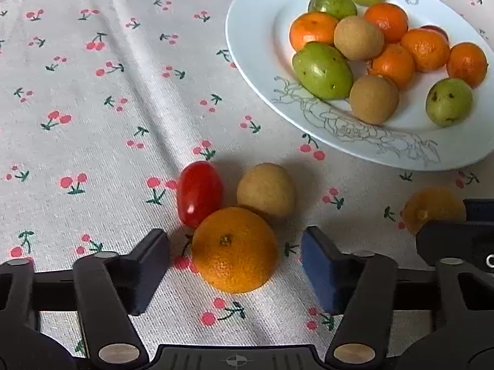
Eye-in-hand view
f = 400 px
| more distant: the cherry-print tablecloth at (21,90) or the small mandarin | The cherry-print tablecloth |
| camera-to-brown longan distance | 16.7 cm |
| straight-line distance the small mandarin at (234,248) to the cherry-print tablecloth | 16.6 cm |
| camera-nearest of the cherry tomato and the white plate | The cherry tomato |
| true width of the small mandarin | 3.4 cm |
